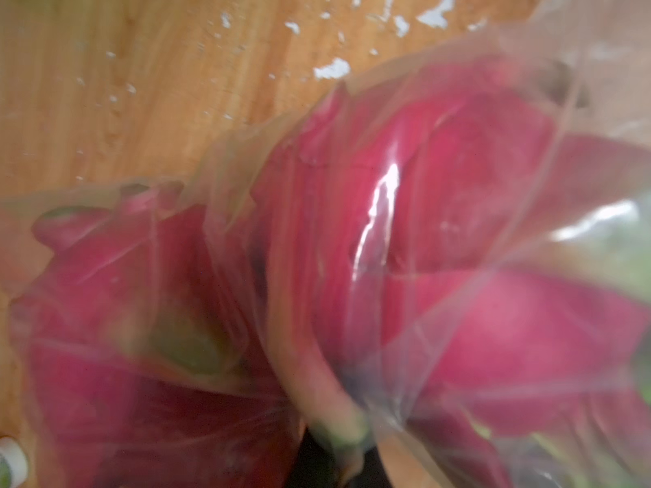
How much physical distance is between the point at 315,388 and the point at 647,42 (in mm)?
178

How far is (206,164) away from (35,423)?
0.905ft

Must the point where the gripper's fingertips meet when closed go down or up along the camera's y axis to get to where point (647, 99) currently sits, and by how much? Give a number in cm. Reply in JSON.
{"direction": "up", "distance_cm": 10.2}

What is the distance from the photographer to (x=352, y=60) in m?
0.143

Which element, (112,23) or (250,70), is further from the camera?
(112,23)

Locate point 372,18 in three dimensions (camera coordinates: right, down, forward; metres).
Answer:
(0.024, -0.109, 0.137)

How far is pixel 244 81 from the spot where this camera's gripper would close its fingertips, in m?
0.163

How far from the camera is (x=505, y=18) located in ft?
0.392

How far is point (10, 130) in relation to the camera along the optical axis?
0.227m

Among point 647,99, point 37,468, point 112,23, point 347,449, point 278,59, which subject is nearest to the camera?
point 347,449

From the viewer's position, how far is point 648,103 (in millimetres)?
103

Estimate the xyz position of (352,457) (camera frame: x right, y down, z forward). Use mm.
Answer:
(6, 46, 64)

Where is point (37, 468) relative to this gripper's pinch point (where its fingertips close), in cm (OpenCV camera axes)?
(-26.4, 14.2, 16.7)

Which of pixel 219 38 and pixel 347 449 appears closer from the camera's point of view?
pixel 347 449

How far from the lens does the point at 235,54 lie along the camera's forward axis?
0.533ft

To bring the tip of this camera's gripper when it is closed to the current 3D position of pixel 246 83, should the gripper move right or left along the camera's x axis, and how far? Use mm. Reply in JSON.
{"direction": "left", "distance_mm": 50}

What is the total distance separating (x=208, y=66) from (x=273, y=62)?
44mm

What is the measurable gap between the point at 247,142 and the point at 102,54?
0.423ft

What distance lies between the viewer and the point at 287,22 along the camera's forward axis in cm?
15.1

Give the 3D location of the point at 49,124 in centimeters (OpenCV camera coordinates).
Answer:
(-21.1, -8.5, 21.4)

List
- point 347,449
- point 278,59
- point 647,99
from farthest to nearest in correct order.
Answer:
1. point 278,59
2. point 647,99
3. point 347,449

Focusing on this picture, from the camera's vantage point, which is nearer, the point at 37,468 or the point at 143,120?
the point at 143,120

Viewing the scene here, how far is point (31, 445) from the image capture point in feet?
0.871

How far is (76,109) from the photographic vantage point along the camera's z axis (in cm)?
20.4

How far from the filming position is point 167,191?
0.187m

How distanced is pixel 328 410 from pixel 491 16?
0.167 m

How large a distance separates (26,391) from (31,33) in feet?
0.909
